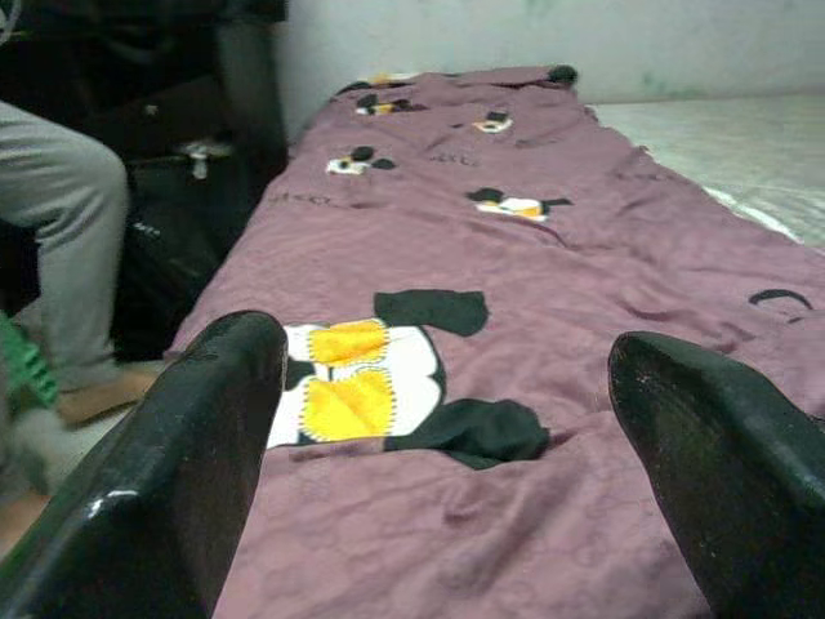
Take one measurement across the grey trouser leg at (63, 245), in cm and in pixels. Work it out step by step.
Physical size ≈ 45.6 cm
Edge pixels: (63, 128), (63, 390)
Size in the image = 390 - 128 = 262 px
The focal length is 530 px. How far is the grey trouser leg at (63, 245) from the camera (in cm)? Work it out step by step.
Distance = focal length * physical size / size in the image = 530 * 45.6 / 262 = 92.2 cm
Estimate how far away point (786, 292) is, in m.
0.454
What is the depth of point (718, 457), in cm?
6.9
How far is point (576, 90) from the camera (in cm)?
142.3
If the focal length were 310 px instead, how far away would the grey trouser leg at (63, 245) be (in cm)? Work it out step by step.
Distance = focal length * physical size / size in the image = 310 * 45.6 / 262 = 54.0 cm
